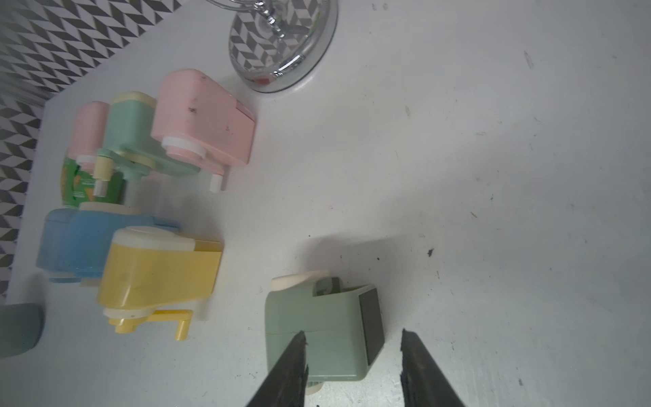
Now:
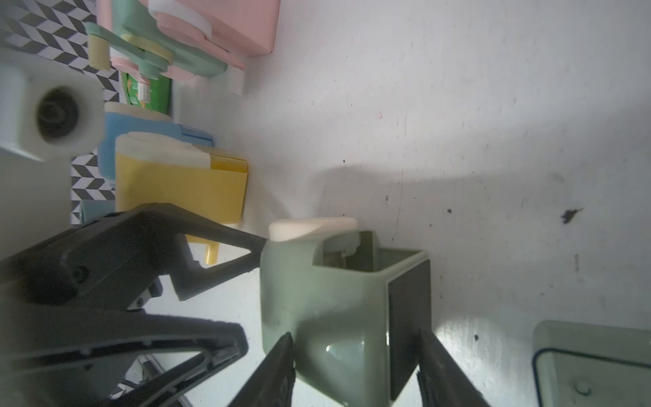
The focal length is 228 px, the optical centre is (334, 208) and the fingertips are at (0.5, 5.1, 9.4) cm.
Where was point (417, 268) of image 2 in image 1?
[371, 291]
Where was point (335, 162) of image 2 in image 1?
[303, 237]
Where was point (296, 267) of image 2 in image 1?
[300, 301]
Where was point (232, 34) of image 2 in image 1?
[221, 156]
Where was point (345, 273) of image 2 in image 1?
[335, 295]
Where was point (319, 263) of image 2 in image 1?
[316, 295]
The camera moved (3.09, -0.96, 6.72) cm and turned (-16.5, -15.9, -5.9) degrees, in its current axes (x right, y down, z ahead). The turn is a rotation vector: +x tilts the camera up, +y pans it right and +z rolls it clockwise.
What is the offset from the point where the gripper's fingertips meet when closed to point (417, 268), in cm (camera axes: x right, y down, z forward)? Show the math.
In image 1: (371, 291)
Lens distortion: small, but non-square pixels can throw off triangulation
Depth: about 9.7 cm
Right of the camera: about 3.5 cm
Down from the camera: about 2.4 cm
From the fingertips = (right, down, depth) - fingertips = (3.5, 2.4, 9.7) - (0.5, 5.1, 9.4) = (3.0, -2.7, 0.3) cm
Would closing now pinch that exact spot? no
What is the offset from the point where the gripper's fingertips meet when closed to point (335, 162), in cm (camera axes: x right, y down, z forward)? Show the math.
In image 1: (303, 237)
Lens distortion: small
Corrected for the turn = (303, 237) rotated by (16.5, 15.9, 5.9) degrees = (368, 170)
Disparity in x = 368 - 335 = 33 px
Pixels from centre = 368 - 334 = 34 px
Depth = (focal length * move right - pixels from centre * move ahead) / disparity = (228 * 3.09 - 34 * 6.72) / 33 = (704.52 - 228.48) / 33 = 476.04 / 33 = 14.4 cm
Right of the camera: about 0.1 cm
Down from the camera: about -2.7 cm
From the fingertips = (right, down, depth) - fingertips = (0.1, -2.7, 14.4) - (0.5, 5.1, 9.4) = (-0.4, -7.8, 5.0) cm
Would closing now pinch that exact spot? no
